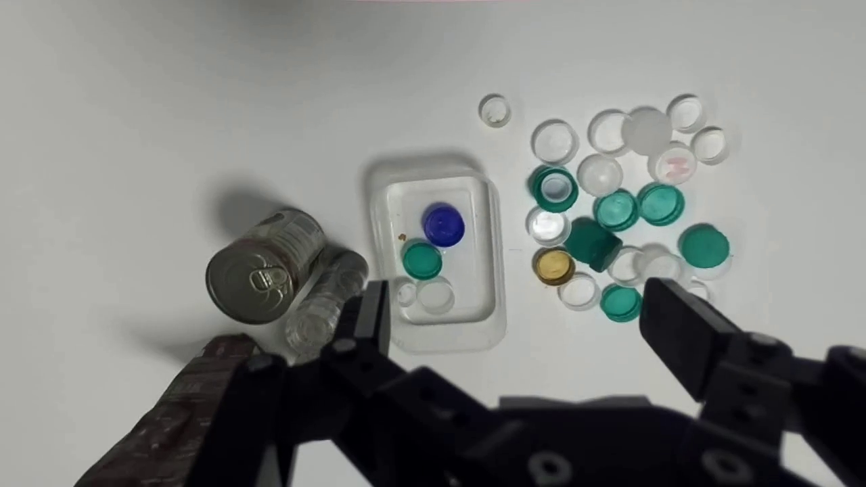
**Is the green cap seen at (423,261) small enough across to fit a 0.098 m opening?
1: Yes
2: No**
1

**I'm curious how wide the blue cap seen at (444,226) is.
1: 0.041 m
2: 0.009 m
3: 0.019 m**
1

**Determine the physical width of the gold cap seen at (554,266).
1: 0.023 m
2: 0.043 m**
2

